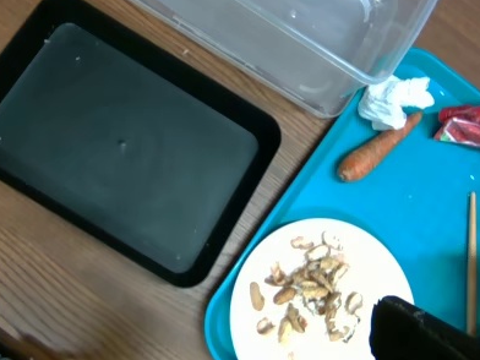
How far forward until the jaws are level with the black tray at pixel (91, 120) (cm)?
31.0 cm

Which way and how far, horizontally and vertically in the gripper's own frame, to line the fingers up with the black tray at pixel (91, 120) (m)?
Left: 0.092 m and down: 0.058 m

